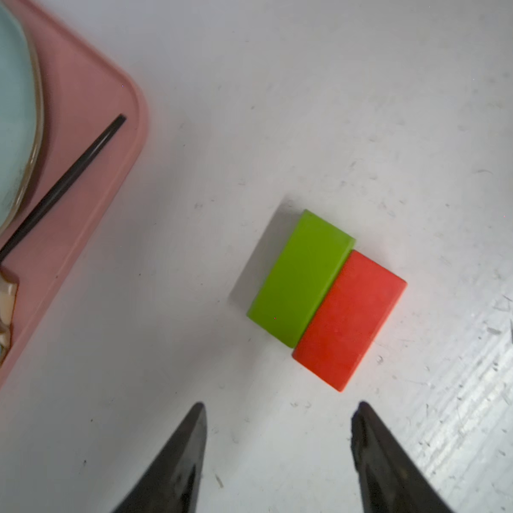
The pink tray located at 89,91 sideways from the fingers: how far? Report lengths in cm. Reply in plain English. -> For the fingers to line up with the pink tray located at 89,91, the hand should shift 13.5 centimeters to the left.
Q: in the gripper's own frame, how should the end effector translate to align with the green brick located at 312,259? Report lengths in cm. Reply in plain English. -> To aim the arm at the green brick located at 312,259, jog it 1.7 centimeters to the right and 2.0 centimeters up.
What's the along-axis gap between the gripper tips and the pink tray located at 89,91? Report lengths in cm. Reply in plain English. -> Looking down the gripper's axis, the fingertips are behind the pink tray located at 89,91 by 17.0 centimeters.
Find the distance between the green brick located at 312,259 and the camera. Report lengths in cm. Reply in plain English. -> The z-distance from the camera to the green brick located at 312,259 is 14.3 centimeters.
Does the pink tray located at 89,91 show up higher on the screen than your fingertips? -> Yes.
